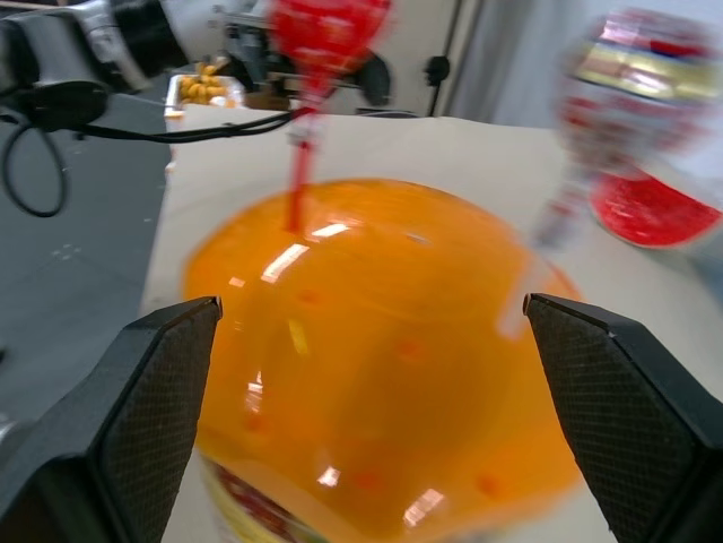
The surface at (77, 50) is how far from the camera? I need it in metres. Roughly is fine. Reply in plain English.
Relative to the camera, the surface at (77, 50) sits at a depth of 0.29 m.
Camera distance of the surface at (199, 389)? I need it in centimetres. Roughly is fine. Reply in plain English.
The estimated depth of the surface at (199, 389) from the camera is 9 cm.
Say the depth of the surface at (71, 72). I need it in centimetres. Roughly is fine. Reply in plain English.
The surface at (71, 72) appears at a camera distance of 29 cm.
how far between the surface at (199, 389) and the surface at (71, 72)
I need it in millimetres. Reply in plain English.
The direct distance between the surface at (199, 389) and the surface at (71, 72) works out to 300 mm.
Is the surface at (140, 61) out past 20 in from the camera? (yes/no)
no
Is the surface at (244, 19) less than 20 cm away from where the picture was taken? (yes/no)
no
